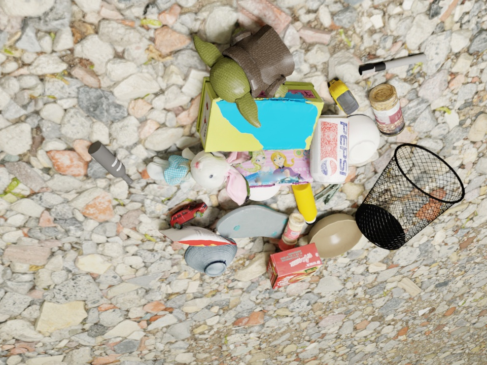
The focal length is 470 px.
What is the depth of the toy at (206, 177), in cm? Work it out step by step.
Edges: (147, 172), (244, 179)
Real span ≈ 18.8 cm
Span in the image = sqrt((244 - 147)^2 + (179 - 172)^2) = 97 px
Distance from the camera = focal length * real span / span in the image = 470 * 18.8 / 97 = 91.1 cm
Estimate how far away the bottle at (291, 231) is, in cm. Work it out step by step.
Edges: (300, 213), (282, 250)
Real span ≈ 10.2 cm
Span in the image = sqrt((300 - 282)^2 + (250 - 213)^2) = 41 px
Distance from the camera = focal length * real span / span in the image = 470 * 10.2 / 41 = 116.9 cm
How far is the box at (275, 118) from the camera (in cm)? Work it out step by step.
Edges: (198, 112), (318, 118)
Real span ≈ 22.8 cm
Span in the image = sqrt((318 - 198)^2 + (118 - 112)^2) = 120 px
Distance from the camera = focal length * real span / span in the image = 470 * 22.8 / 120 = 89.3 cm
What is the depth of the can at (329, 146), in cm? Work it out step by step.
Edges: (330, 116), (329, 184)
Real span ≈ 13.9 cm
Span in the image = sqrt((330 - 329)^2 + (184 - 116)^2) = 68 px
Distance from the camera = focal length * real span / span in the image = 470 * 13.9 / 68 = 96.1 cm
